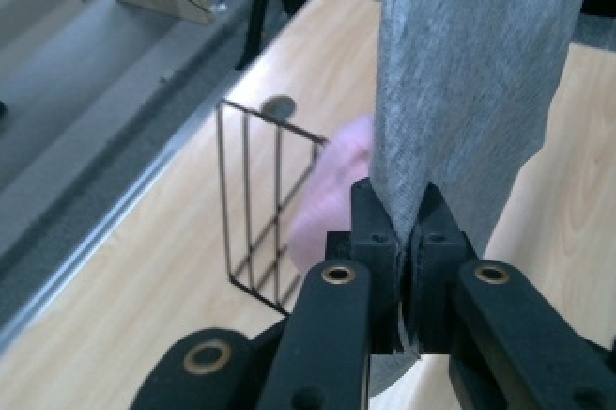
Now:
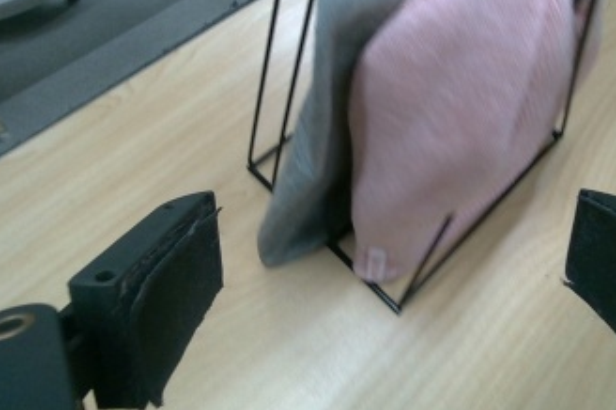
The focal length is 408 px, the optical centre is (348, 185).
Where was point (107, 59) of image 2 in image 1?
[54, 163]
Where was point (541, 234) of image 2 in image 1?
hidden
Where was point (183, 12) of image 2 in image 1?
[114, 99]
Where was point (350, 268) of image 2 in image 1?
hidden
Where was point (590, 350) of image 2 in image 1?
hidden
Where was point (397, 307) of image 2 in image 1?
hidden
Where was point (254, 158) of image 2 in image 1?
[232, 272]
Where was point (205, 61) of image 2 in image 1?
[171, 196]
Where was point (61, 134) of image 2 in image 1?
[73, 290]
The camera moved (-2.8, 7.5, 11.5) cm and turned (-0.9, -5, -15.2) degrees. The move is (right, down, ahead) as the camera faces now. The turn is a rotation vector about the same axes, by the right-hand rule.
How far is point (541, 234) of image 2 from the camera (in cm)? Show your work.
Same point in image 1: hidden, so can't triangulate
Estimated depth ~ 27.4 cm
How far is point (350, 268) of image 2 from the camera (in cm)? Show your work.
Same point in image 1: hidden, so can't triangulate
Estimated depth ~ 27.0 cm
